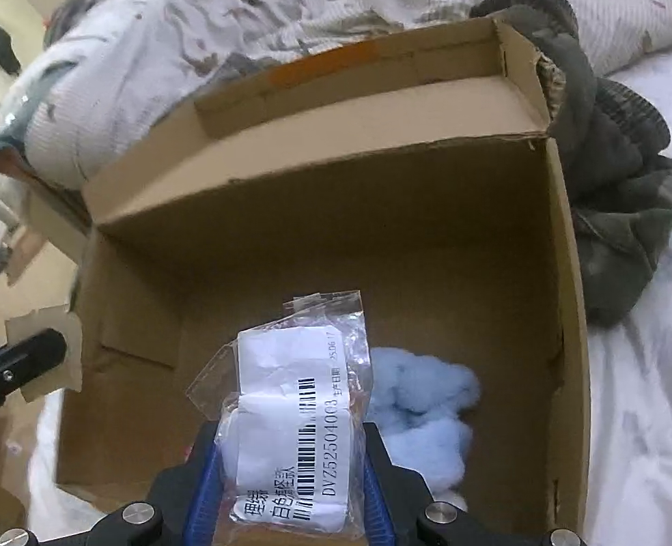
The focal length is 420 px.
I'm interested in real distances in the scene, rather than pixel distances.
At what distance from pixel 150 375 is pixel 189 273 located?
9.1 cm

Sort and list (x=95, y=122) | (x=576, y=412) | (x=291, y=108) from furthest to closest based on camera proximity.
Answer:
(x=95, y=122), (x=291, y=108), (x=576, y=412)

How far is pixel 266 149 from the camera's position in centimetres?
25.3

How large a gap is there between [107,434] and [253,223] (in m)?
0.175

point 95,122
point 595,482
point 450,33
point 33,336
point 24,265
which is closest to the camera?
point 33,336

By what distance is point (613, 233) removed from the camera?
0.206 m

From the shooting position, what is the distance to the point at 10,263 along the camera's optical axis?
194.3 cm

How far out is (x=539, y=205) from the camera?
0.646ft

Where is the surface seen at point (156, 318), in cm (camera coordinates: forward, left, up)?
(30.4, 13.9, -3.3)

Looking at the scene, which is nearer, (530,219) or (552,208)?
(552,208)

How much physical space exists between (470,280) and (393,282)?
0.051m

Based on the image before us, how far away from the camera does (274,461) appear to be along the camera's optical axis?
3.75 inches

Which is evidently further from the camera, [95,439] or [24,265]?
[24,265]

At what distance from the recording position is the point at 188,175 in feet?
0.889

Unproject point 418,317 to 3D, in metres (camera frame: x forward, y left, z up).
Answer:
(0.257, -0.051, -0.027)

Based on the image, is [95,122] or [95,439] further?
[95,122]

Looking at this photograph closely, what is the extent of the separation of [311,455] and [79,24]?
106.9cm

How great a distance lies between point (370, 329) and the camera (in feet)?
0.874

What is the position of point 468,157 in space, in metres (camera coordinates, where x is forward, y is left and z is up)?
(0.179, -0.060, 0.053)

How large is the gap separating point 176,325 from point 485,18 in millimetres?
353

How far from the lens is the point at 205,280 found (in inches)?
13.22

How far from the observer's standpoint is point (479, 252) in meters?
0.255

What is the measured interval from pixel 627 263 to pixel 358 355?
0.650 ft
